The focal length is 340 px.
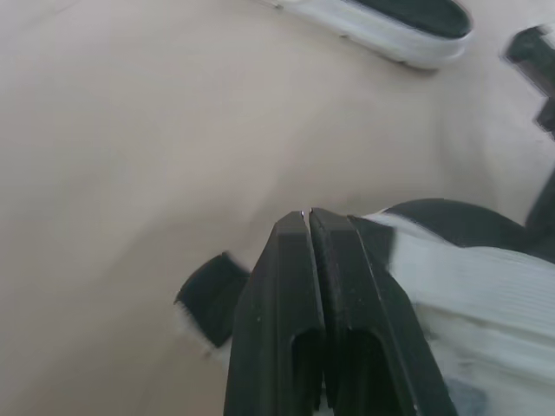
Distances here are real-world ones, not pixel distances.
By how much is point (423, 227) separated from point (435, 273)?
0.03m

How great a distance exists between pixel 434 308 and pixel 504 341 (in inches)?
0.76

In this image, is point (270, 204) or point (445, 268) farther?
point (270, 204)

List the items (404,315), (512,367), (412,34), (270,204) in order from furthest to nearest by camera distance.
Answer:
(412,34) > (270,204) > (512,367) > (404,315)

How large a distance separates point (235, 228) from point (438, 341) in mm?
84

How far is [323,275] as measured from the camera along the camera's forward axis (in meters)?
0.07

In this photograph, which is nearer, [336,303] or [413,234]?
[336,303]

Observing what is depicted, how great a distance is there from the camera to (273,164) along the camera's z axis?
16.3cm

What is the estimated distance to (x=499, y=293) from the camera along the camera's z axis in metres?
0.09

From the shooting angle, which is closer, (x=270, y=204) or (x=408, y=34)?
(x=270, y=204)

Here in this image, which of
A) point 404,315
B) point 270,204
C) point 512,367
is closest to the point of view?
point 404,315

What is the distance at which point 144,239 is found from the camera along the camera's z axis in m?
0.13

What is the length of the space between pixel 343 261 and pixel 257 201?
88 millimetres

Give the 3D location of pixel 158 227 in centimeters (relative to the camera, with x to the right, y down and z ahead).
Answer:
(-4.6, 0.9, 13.1)

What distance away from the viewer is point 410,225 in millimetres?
111

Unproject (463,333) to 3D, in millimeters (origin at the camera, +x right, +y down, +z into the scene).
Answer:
(45, 31, 82)

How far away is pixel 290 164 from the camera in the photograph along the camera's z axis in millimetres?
165

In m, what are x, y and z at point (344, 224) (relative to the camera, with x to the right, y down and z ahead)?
(0.015, 0.004, 0.077)

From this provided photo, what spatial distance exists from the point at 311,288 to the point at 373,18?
0.23 metres

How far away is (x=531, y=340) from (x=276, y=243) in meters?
0.07

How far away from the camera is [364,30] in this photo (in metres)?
0.24

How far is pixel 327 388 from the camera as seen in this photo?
0.200ft

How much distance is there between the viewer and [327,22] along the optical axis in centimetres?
24.3
